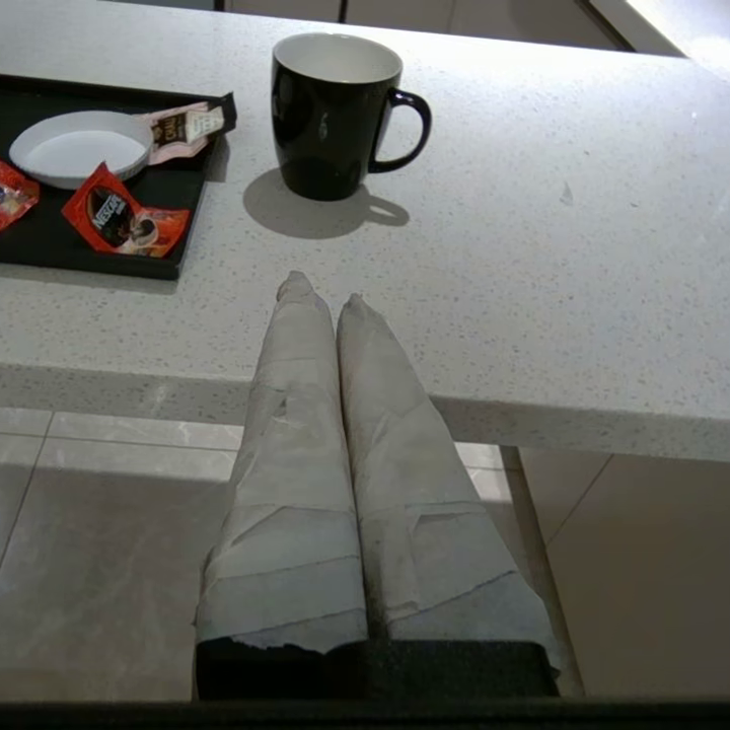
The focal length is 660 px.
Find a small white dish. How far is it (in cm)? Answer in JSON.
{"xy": [74, 140], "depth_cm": 46.0}
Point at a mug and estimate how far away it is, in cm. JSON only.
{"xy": [336, 94], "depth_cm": 39.7}
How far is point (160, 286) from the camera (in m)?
0.38
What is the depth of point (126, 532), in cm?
118.9
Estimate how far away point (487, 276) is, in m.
0.42
